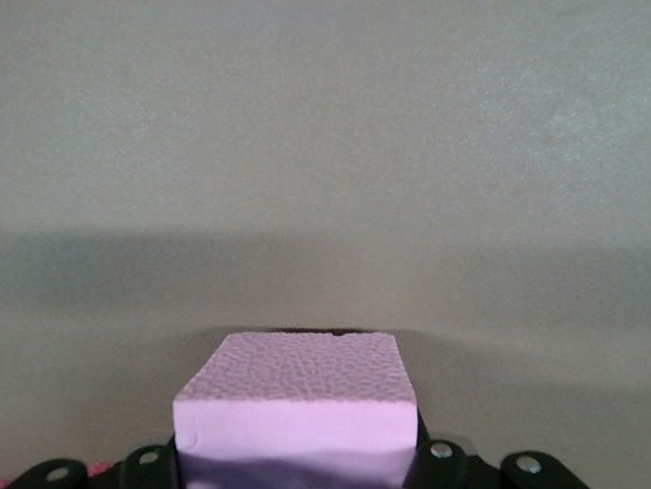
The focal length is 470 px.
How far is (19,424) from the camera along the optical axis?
0.205 metres

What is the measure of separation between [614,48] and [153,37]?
0.575ft

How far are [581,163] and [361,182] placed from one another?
84 mm

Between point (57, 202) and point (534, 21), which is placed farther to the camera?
point (57, 202)

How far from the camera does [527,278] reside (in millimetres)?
180

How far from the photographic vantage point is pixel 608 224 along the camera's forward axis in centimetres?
17.5

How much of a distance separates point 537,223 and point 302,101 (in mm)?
102

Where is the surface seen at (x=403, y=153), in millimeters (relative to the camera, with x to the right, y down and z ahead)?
(30, -35, 177)

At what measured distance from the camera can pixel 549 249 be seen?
17.8cm

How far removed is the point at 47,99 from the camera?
0.187 meters

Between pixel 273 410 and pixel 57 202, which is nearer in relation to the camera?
pixel 273 410

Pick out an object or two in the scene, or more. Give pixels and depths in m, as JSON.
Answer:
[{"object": "purple block", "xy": [299, 406], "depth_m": 0.115}]

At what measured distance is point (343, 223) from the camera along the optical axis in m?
0.182

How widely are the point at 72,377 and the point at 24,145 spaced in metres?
0.098

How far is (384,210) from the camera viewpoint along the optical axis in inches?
7.09

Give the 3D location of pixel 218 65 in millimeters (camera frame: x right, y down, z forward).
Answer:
(-41, -69, 179)

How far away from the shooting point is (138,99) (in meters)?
0.184
